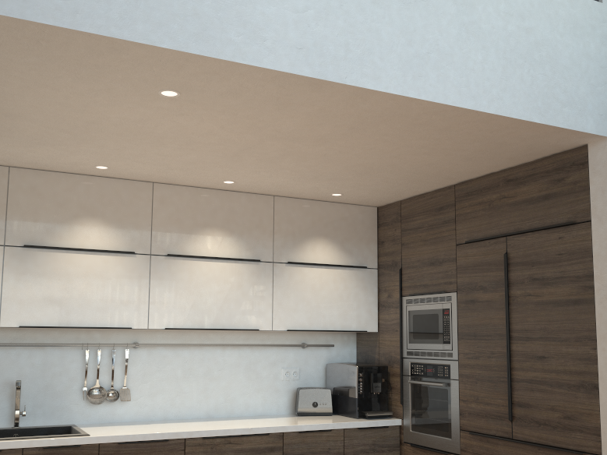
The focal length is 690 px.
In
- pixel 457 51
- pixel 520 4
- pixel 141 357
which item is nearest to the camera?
pixel 457 51

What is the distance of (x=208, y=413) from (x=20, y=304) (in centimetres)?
150

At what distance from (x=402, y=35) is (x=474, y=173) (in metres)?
1.49

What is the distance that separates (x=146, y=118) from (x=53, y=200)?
1.31 metres

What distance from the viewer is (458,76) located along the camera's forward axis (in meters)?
3.03

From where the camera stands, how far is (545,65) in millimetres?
3286

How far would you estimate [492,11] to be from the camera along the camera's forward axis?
3178mm

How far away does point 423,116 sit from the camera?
3137 mm

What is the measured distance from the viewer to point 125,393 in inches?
178

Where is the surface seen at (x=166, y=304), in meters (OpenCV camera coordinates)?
(-0.88, 0.49, 4.41)

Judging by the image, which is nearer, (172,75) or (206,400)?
(172,75)

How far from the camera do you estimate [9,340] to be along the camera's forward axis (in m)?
4.26

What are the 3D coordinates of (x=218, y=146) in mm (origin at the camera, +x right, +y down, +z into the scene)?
(-445, -426, 3643)

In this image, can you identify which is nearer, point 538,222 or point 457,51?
point 457,51

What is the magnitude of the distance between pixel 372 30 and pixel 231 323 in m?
2.39

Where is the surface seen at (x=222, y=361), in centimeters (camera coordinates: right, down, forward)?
(-57, 95, 486)

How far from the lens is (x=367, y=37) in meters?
2.83

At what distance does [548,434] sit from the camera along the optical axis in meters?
3.60

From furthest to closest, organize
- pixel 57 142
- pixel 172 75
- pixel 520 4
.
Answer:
pixel 57 142 → pixel 520 4 → pixel 172 75

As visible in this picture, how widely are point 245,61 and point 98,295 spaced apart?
87.3 inches

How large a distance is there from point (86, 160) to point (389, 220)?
2.22 meters

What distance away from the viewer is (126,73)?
2663 mm

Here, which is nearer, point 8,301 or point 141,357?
point 8,301
